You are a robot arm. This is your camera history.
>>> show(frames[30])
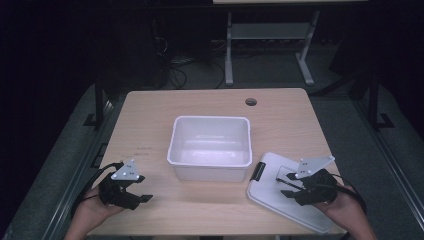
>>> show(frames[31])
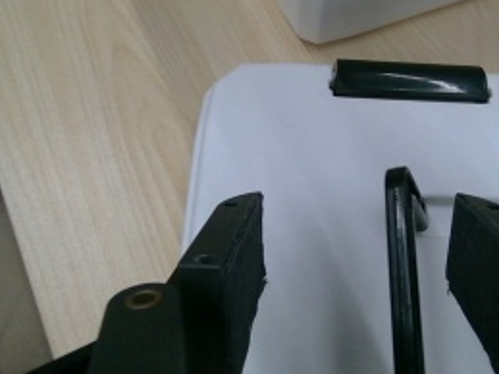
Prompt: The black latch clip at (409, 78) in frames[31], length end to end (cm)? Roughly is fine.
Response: 7 cm

